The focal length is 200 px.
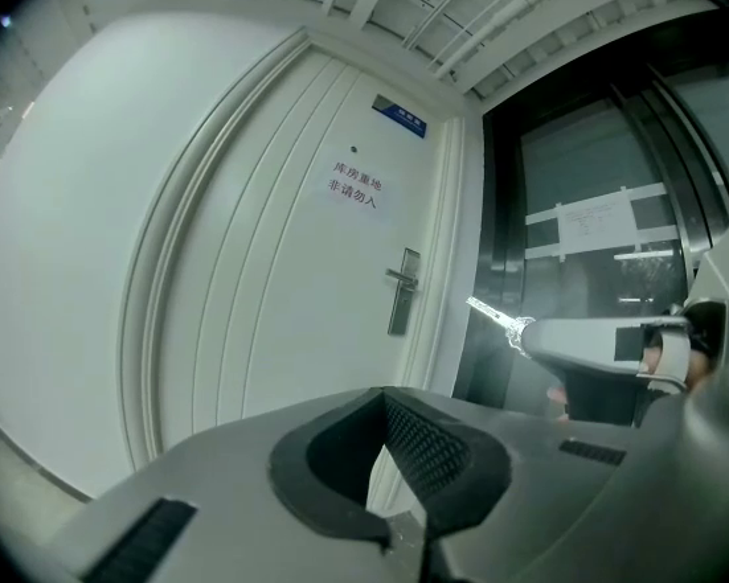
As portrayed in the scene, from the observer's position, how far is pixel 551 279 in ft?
2.06

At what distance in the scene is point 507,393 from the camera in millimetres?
683

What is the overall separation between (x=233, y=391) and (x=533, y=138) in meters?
1.84

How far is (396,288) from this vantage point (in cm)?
73.8

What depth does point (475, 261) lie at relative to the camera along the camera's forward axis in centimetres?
85.6

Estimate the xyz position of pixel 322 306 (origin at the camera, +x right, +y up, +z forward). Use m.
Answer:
(-0.136, -0.047, 0.635)

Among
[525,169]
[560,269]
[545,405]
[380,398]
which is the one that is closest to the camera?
[380,398]

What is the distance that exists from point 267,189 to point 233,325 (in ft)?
1.42

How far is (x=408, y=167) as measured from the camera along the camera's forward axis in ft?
2.52

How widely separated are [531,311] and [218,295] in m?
1.15

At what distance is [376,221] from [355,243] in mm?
124

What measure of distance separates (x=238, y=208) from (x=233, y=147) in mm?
231

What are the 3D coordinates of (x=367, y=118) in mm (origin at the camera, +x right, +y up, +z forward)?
(-3, 745, 700)

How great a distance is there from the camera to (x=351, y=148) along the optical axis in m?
0.68

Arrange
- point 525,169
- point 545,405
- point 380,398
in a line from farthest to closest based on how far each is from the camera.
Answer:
point 525,169 > point 545,405 > point 380,398

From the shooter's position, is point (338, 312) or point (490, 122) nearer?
point (338, 312)

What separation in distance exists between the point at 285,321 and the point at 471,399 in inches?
32.33

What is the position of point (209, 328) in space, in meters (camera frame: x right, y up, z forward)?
(-0.453, -0.107, 0.507)

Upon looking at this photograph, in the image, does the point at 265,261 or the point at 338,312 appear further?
the point at 338,312

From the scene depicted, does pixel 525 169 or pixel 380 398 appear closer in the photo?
pixel 380 398

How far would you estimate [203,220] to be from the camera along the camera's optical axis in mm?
504

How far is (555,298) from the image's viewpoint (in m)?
0.60

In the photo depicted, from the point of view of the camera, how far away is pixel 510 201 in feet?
2.82
